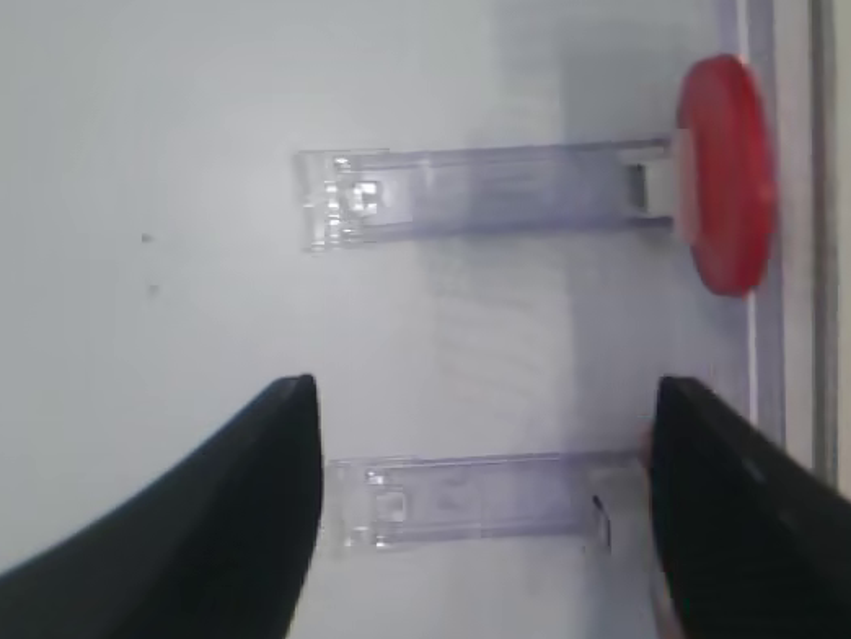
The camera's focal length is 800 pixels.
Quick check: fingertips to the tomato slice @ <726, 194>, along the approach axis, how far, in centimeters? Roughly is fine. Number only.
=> 13
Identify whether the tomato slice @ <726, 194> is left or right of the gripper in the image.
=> right
